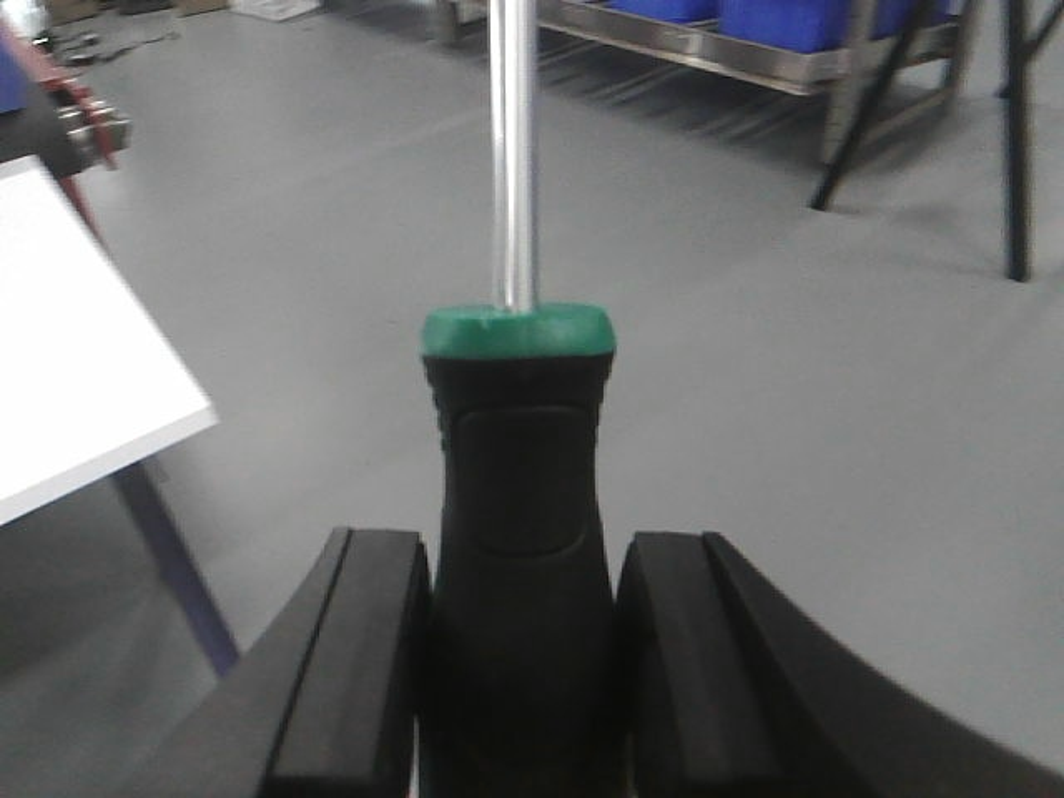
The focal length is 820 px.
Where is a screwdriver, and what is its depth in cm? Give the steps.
Pixel: (519, 702)
Endpoints: (434, 399), (600, 399)
Size in pixels = 600 - 434 = 166 px
Actual size ~ 2.0 cm
Depth = focal length * actual size / size in pixels = 820 * 2.0 / 166 = 9.9 cm
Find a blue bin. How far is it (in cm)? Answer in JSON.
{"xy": [803, 25], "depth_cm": 217.2}
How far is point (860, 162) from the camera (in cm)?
246.1
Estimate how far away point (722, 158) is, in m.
2.567
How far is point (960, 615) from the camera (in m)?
1.267
